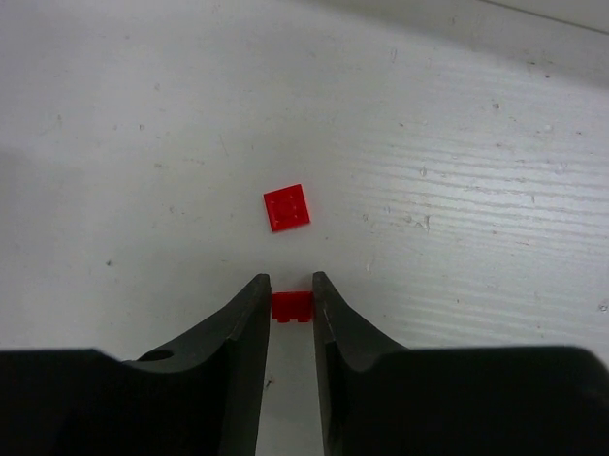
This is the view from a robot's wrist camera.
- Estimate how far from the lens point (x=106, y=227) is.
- Around 17.1 cm.
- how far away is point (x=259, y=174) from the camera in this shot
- I'd estimate 16.1 cm.
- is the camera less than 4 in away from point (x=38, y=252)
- No
